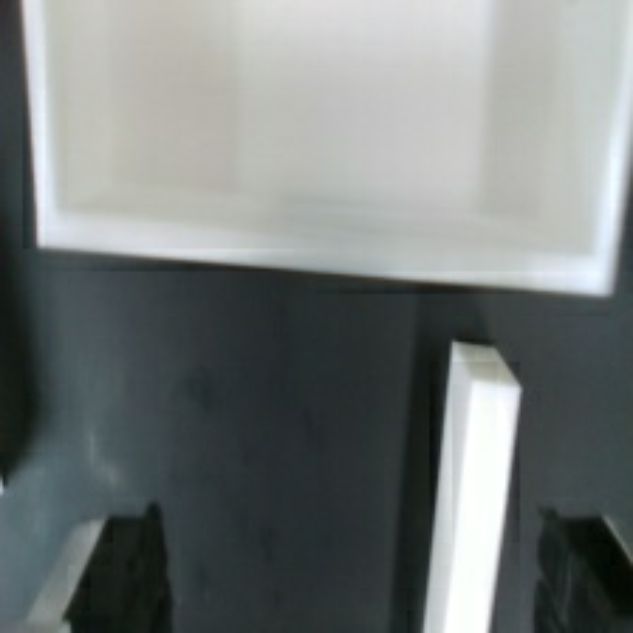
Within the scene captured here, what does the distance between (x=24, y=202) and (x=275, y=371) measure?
4.95 inches

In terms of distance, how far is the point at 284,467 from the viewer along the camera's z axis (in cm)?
23.1

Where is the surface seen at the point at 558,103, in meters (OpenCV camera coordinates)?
(0.107, -0.053, 0.202)

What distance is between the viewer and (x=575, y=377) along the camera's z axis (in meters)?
0.222

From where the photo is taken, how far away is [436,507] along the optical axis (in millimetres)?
233

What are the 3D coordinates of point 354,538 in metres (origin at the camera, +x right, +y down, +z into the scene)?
(0.018, 0.068, 0.237)

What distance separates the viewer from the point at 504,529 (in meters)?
0.235

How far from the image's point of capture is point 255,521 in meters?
0.236

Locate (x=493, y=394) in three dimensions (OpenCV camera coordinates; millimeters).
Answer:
(74, 20, 192)

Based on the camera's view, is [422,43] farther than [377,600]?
No

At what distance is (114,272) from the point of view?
21.5 cm

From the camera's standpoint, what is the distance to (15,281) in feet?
0.707

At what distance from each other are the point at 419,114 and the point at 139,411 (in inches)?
6.26

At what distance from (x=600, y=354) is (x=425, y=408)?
0.284ft

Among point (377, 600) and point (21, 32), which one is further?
point (377, 600)

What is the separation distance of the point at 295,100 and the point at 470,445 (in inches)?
4.59

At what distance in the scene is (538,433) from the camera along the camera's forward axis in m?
0.227

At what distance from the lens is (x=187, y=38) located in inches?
7.82

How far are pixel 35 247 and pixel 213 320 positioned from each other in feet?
0.281

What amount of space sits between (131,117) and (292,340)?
0.094 meters
